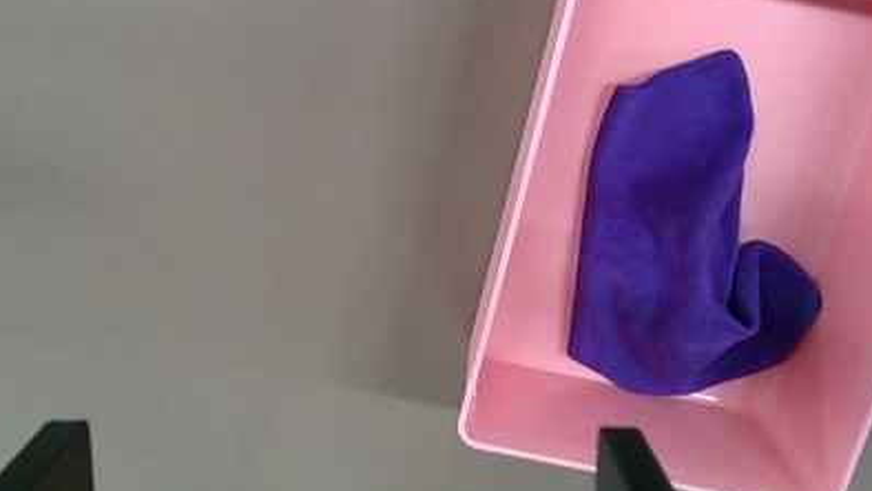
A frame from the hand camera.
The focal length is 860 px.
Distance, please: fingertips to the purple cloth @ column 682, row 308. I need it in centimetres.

~43.4 cm

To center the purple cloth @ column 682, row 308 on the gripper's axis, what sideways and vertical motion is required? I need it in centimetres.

19.0 cm to the right and 9.8 cm down

